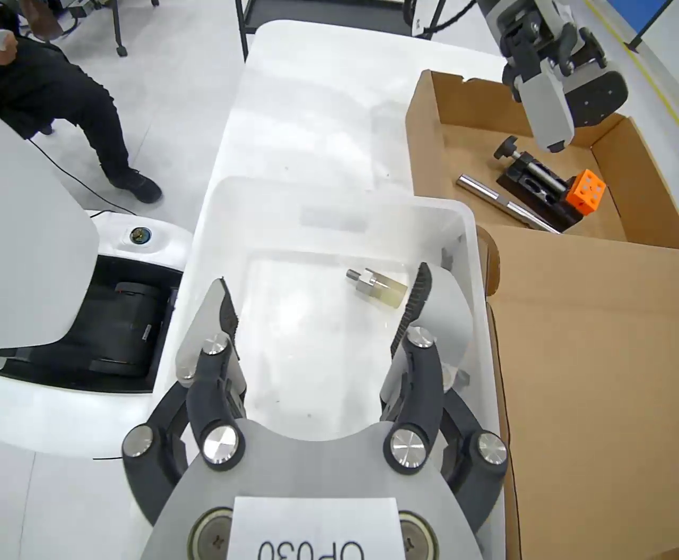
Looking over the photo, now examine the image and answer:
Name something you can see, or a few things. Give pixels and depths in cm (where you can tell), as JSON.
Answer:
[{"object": "clear bin", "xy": [340, 207]}, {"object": "small bolt", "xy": [379, 287], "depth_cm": 25.5}]

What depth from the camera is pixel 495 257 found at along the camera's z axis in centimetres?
18.1

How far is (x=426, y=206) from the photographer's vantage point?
0.198 m

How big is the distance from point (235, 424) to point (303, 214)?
0.603 ft

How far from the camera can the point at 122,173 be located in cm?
99.6

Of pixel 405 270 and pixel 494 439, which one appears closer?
pixel 494 439

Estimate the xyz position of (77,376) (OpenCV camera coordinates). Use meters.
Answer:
(-0.496, 0.204, 0.507)

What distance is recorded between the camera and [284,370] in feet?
0.776

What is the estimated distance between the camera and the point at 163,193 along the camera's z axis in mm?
1115

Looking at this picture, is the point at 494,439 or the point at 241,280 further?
the point at 241,280

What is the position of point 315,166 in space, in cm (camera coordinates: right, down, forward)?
(-1.1, -13.6, 32.2)

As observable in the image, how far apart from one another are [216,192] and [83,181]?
1378 millimetres

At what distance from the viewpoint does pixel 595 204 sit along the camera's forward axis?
270mm

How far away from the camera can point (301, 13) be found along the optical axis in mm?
1078

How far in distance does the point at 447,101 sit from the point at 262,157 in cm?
26.4

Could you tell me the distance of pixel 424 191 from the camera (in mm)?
285

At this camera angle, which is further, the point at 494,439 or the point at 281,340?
the point at 281,340

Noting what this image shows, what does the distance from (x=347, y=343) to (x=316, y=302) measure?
0.166 feet
